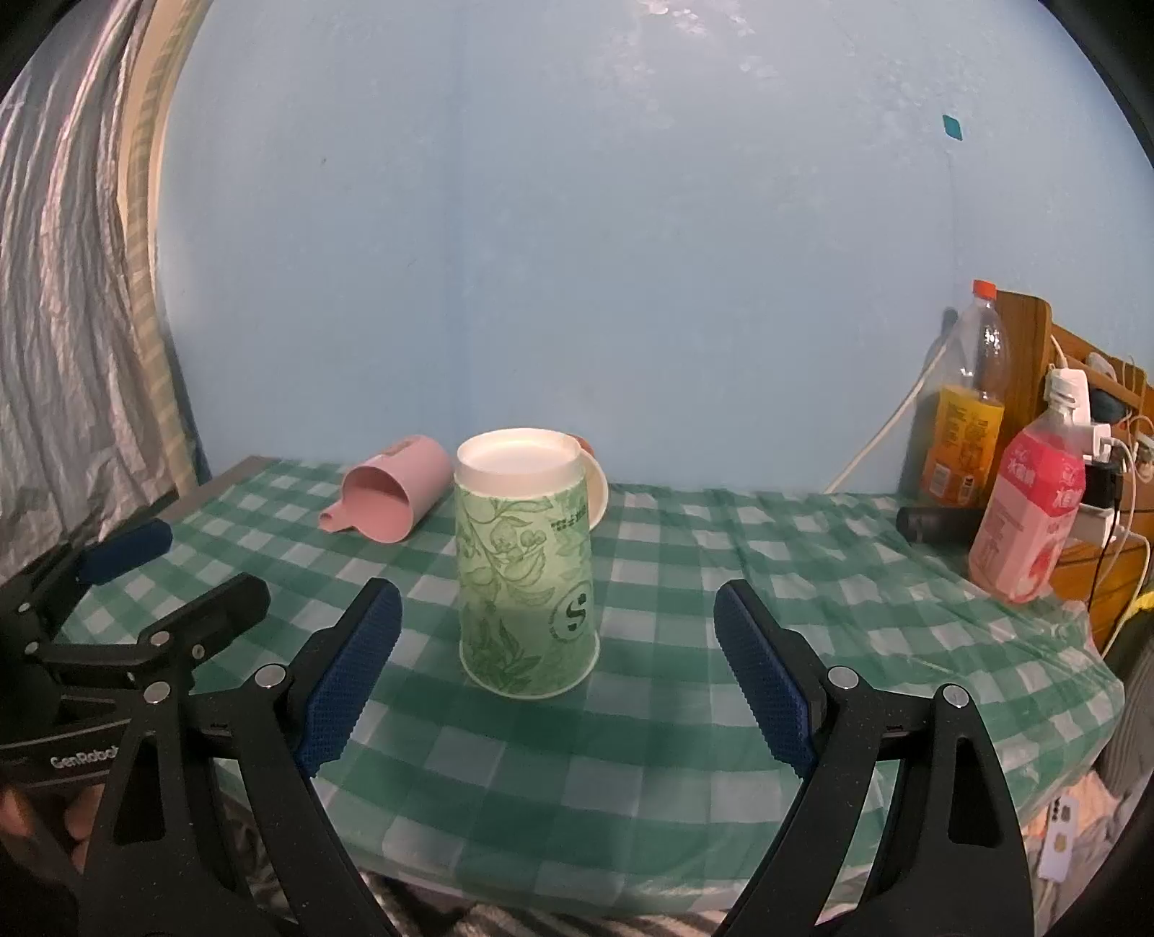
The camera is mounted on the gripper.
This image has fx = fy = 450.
Q1. Suppose a sound pulse were emitted from the camera. Which would it hit later, the mug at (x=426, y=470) or the green-patterned paper cup?
A1. The mug.

Q2. If a second camera were placed far out along the first camera's view direction, facing back at it, which object would it see as more distant, the green-patterned paper cup or the mug?
A2. The green-patterned paper cup.

